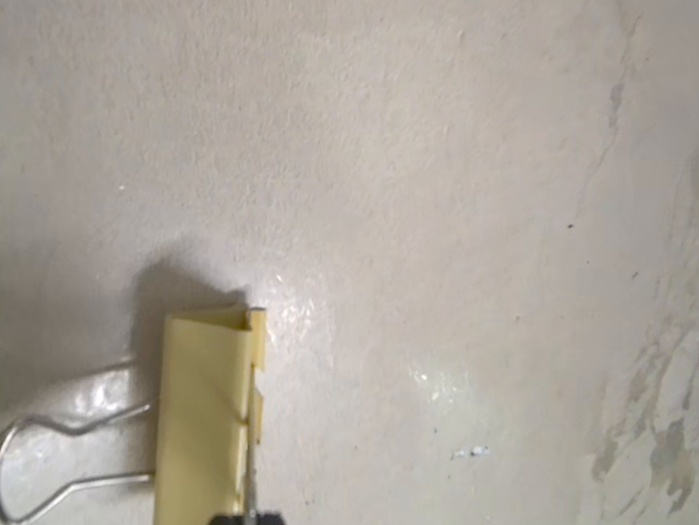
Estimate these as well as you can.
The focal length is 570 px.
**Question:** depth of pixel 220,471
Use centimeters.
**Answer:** 12.1 centimetres

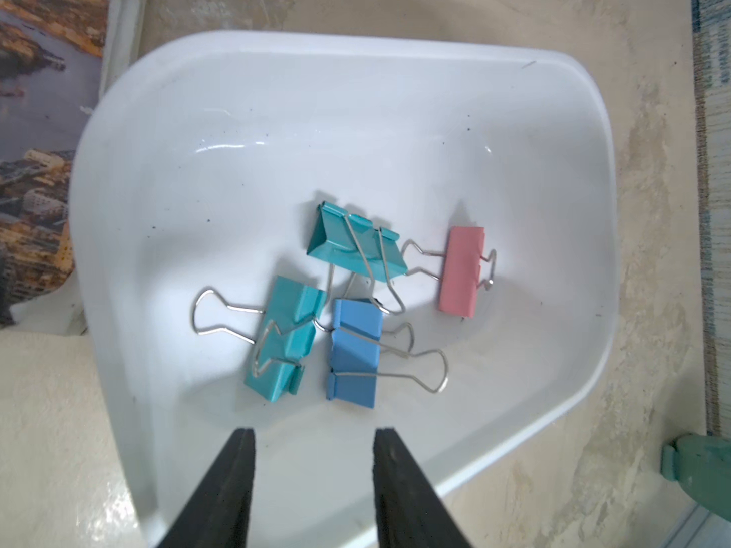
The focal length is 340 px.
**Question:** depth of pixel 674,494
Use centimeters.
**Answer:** 46.8 centimetres

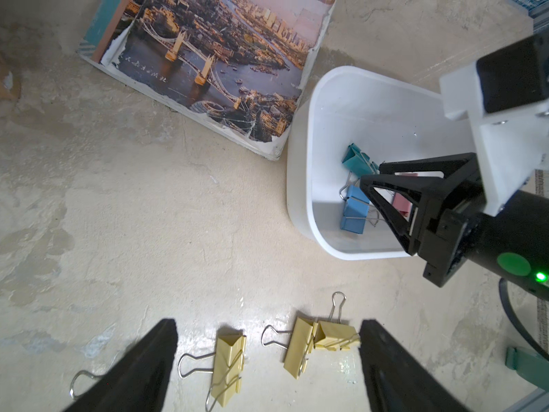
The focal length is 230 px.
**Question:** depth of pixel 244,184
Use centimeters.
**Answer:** 23.3 centimetres

